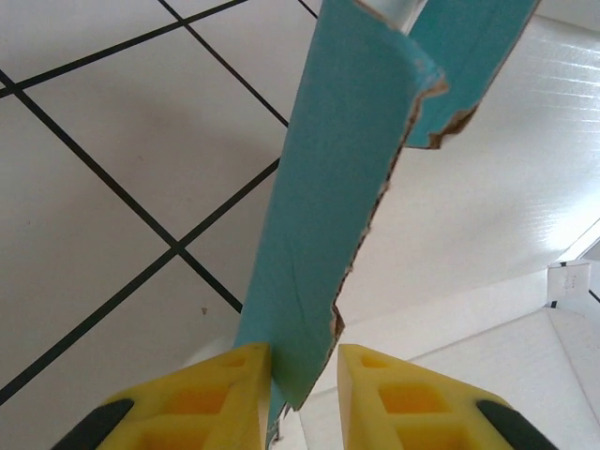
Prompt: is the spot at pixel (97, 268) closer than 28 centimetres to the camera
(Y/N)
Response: Y

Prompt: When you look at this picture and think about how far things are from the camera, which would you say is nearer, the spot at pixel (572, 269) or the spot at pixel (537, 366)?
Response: the spot at pixel (537, 366)

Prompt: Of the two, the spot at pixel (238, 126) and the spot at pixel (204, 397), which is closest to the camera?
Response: the spot at pixel (204, 397)

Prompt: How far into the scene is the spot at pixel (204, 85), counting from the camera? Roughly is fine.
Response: 21 centimetres

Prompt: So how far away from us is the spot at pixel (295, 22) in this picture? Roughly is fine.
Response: 26 centimetres

